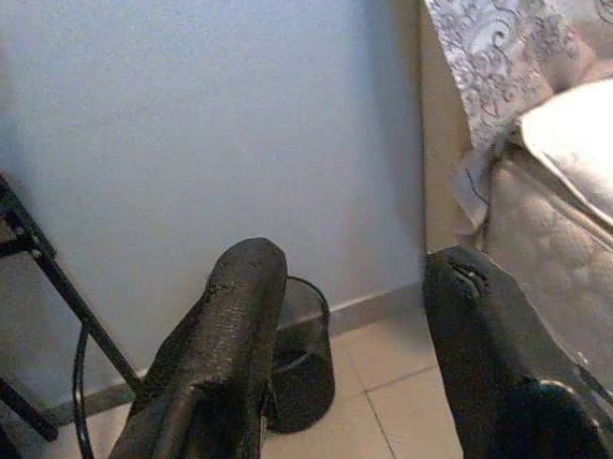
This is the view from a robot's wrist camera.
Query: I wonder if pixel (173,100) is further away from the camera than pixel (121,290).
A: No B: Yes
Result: A
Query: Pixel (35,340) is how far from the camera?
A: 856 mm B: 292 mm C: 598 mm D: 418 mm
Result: A
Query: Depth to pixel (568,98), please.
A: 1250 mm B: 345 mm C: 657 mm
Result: C
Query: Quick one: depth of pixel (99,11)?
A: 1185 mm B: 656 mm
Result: B
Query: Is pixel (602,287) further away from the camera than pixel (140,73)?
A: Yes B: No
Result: B
